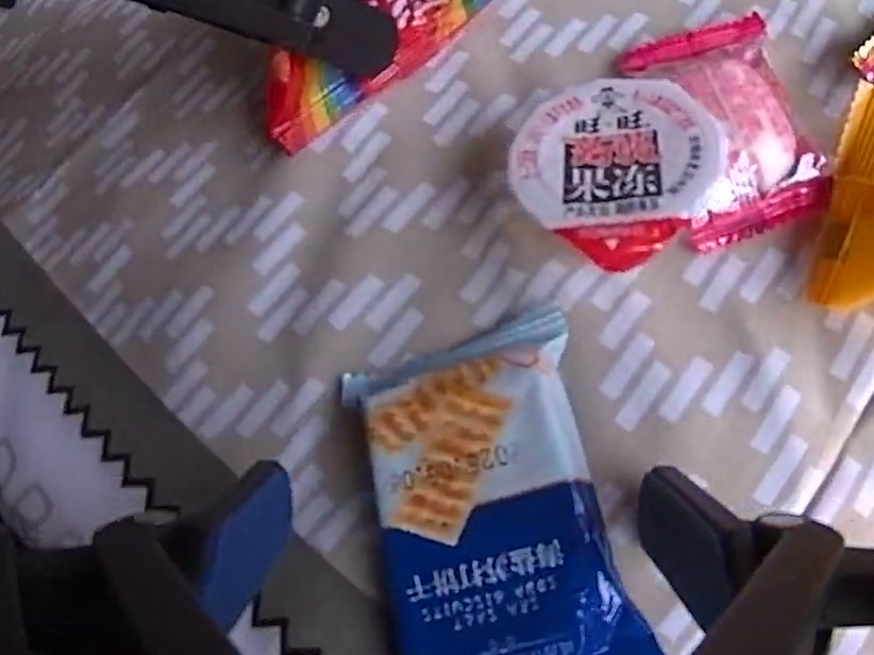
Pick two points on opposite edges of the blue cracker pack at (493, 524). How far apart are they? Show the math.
Physical size ≈ 4.7 cm
Edge pixels: (380, 559), (595, 493)
Size in pixels = √((595 − 380)² + (559 − 493)²) = 225 px
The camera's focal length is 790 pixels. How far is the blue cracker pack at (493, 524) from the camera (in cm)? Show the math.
Distance = focal length × physical size / size in pixels = 790 × 4.7 / 225 = 16.5 cm
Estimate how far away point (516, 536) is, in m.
0.155
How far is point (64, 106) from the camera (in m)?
0.256
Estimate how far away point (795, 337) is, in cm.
17.3
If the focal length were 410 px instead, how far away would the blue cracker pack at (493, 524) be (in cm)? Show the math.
Distance = focal length × physical size / size in pixels = 410 × 4.7 / 225 = 8.6 cm
